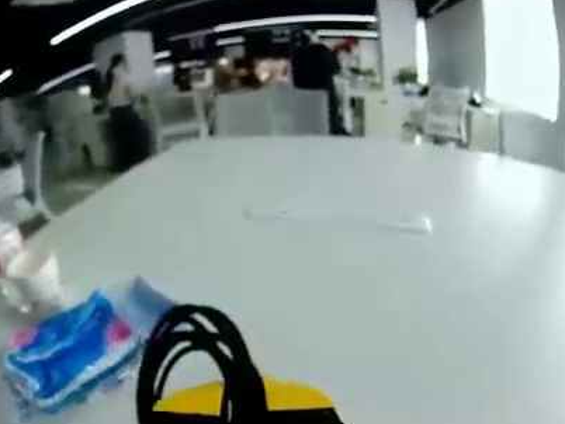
Operator: If you measured from the camera, would the spot at pixel (467,254) or the spot at pixel (146,59) be closer?
Robot: That's the spot at pixel (467,254).
Operator: Which is nearer to us in this shot, the spot at pixel (99,122) or the spot at pixel (294,228)?
Robot: The spot at pixel (294,228) is closest.
Operator: Distance of the spot at pixel (113,120) from the lens?
Robot: About 10.1 feet from the camera.
Operator: Compute the depth of the spot at pixel (465,115) in camera coordinates.
Robot: Close to 8.8 feet.
